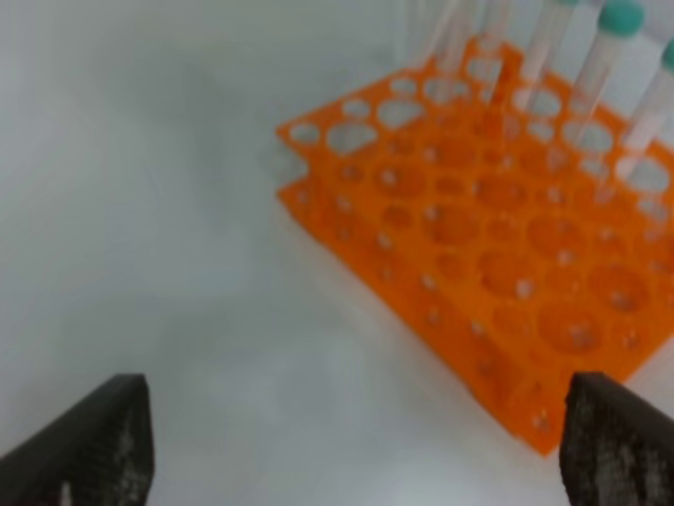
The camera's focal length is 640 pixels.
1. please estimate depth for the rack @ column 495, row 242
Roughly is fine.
32 centimetres
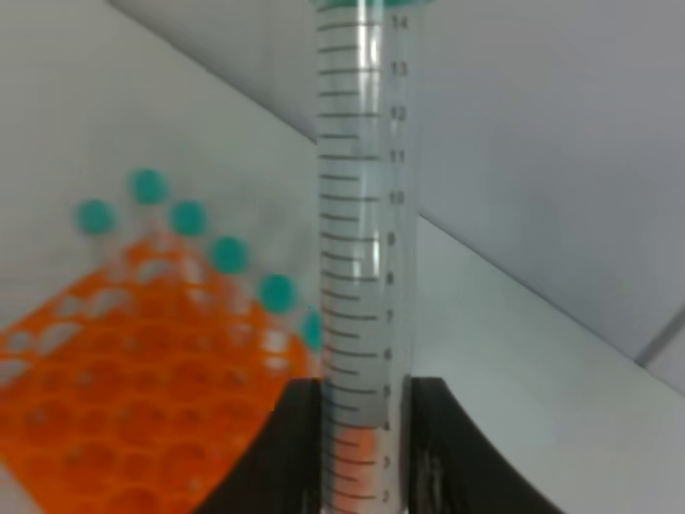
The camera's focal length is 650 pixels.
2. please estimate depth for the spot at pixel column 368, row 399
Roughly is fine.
10 centimetres
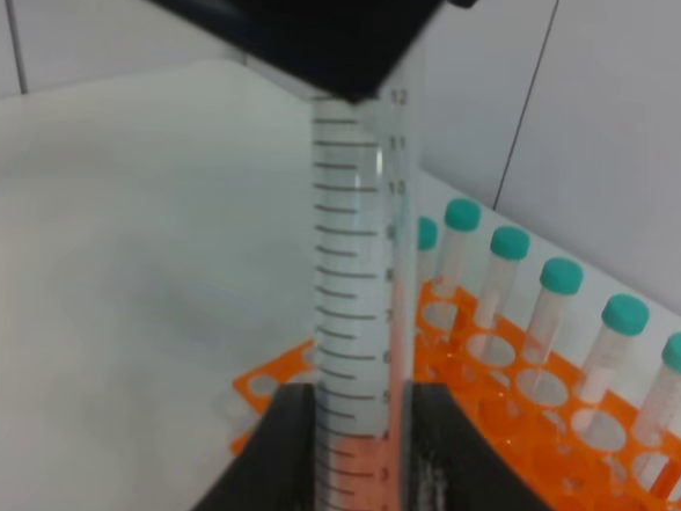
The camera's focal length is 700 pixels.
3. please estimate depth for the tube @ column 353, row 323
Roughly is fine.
11 centimetres
